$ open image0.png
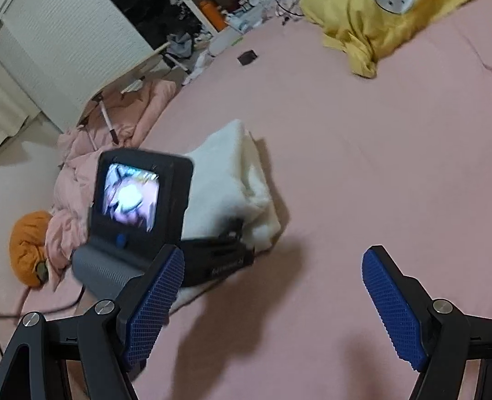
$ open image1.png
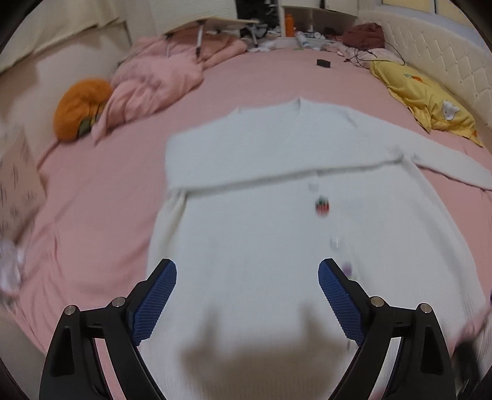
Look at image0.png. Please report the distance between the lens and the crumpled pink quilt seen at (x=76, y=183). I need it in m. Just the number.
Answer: 0.859
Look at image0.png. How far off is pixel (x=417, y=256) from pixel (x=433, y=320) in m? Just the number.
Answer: 0.152
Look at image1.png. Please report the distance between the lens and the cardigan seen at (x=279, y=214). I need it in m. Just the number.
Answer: 0.254
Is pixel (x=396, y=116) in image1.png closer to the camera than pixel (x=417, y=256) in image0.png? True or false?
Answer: False
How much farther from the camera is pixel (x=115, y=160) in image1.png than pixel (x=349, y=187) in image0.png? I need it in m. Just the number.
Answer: 0.119
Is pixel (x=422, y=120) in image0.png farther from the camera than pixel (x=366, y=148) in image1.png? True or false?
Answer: False
